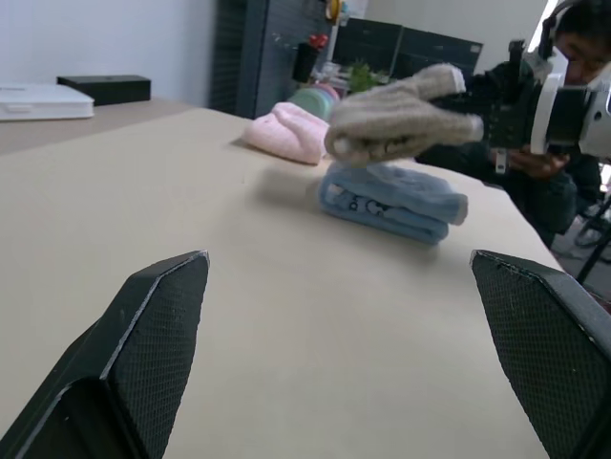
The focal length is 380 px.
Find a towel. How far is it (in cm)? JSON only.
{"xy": [405, 114], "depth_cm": 32.1}
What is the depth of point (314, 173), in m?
0.522
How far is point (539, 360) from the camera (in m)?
0.072
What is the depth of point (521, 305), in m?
0.077
